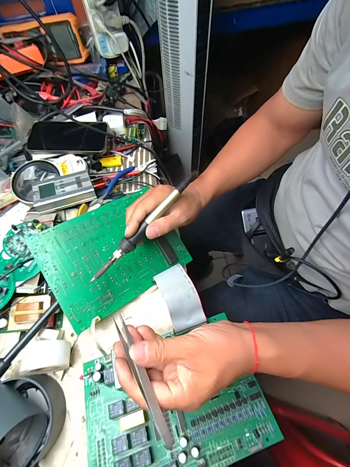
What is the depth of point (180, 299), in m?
0.329
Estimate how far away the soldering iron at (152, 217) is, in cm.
32.3
